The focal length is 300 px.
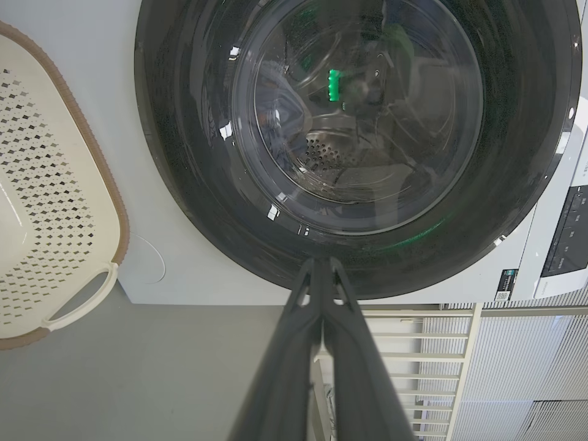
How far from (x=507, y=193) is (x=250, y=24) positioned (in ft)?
1.09

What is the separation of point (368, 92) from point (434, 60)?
8.0 centimetres

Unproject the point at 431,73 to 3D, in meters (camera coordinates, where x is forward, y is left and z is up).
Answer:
(0.312, -0.153, 0.164)

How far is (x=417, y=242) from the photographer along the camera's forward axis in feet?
1.20

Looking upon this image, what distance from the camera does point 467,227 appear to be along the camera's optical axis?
0.34 metres

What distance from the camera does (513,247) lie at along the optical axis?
1.192 ft

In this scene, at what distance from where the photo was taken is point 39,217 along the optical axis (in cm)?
42.4

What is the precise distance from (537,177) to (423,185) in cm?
12.1

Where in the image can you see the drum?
[324, 156]

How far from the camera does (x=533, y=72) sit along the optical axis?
0.25 m

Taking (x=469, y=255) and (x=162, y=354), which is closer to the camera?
(x=469, y=255)

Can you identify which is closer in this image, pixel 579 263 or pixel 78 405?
pixel 579 263

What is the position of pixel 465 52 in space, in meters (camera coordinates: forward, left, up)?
(0.279, -0.175, 0.173)

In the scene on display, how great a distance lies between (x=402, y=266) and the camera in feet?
1.24

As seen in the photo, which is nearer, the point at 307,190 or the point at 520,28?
the point at 520,28

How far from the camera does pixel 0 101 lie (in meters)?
0.35

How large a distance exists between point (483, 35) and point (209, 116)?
0.957 ft

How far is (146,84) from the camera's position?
1.053 feet
